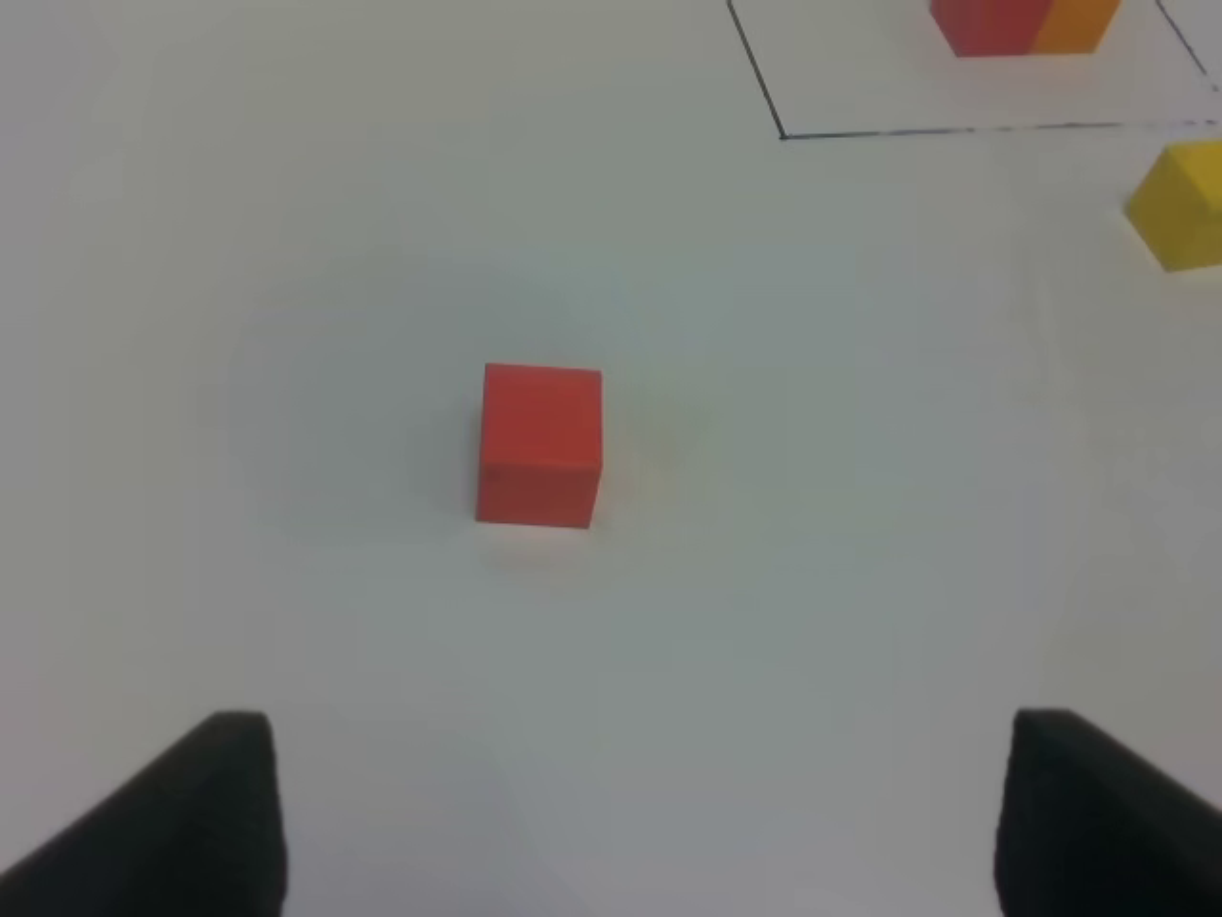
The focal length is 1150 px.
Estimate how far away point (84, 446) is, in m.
0.396
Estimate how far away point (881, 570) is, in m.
0.412
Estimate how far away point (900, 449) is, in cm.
44.4
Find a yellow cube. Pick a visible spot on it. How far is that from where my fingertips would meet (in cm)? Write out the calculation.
Where the fingertips would meet: at (653, 748), depth: about 12.4 cm
Yellow cube: at (1180, 205), depth: about 51.3 cm
Ahead = object depth - fingertip depth = 51.3 - 12.4 = 38.9 cm
Right of the fingertips: about 24.2 cm
Down from the fingertips: about -14.4 cm
Distance = sqrt(ahead^2 + right^2 + down^2) = sqrt(38.9^2 + 24.2^2 + (-14.4)^2) = 48.0 cm
